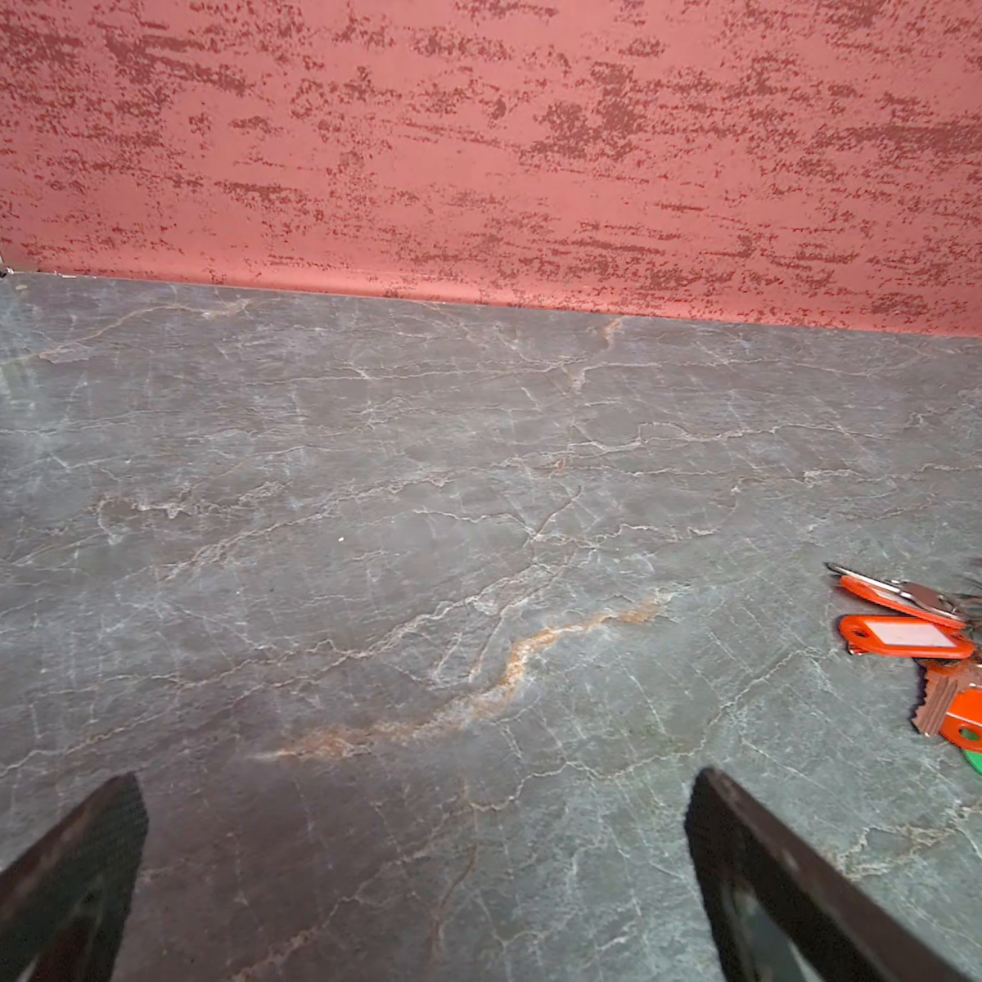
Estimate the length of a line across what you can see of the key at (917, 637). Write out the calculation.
Real size ≈ 5.4 cm
Opposite edges: (840, 632), (970, 642)
Size in the image = √((970 − 840)² + (642 − 632)²) = 130 px
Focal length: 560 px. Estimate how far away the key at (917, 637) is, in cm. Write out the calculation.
Distance = focal length × real size ÷ size in the image = 560 × 5.4 ÷ 130 = 23.3 cm
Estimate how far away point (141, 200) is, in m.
0.390
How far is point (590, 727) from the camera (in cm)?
20.2
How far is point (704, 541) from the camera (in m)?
0.271
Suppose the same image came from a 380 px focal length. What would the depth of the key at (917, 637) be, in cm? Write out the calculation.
Distance = focal length × real size ÷ size in the image = 380 × 5.4 ÷ 130 = 15.8 cm
